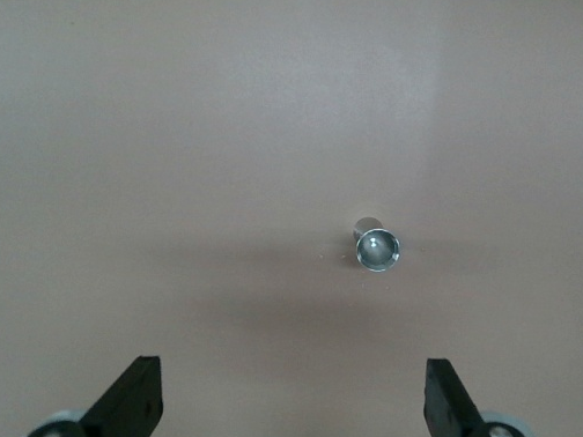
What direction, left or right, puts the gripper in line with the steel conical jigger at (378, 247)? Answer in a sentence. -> From the hand's current position, the steel conical jigger at (378, 247) is to the right.
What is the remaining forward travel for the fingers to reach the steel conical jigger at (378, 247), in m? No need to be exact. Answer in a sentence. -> Measured along the approach axis, the fingertips are short of the steel conical jigger at (378, 247) by 0.42 metres.
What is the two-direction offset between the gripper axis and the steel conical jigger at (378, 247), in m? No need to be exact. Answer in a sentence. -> In the gripper's frame, pointing the fingers straight at the steel conical jigger at (378, 247) calls for a shift of 0.08 metres to the right and 0.04 metres down.
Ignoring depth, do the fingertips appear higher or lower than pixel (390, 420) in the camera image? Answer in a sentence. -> In the camera image, the fingertips appear higher than pixel (390, 420).
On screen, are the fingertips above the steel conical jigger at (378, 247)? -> No.
